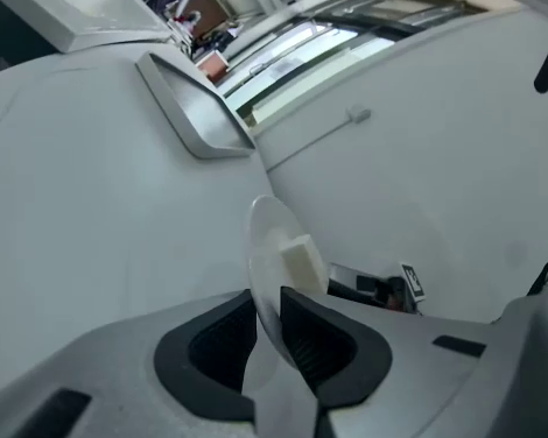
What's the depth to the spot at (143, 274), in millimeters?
132

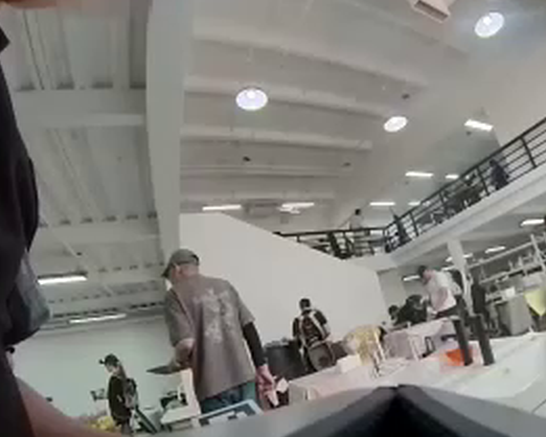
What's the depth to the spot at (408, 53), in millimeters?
4843

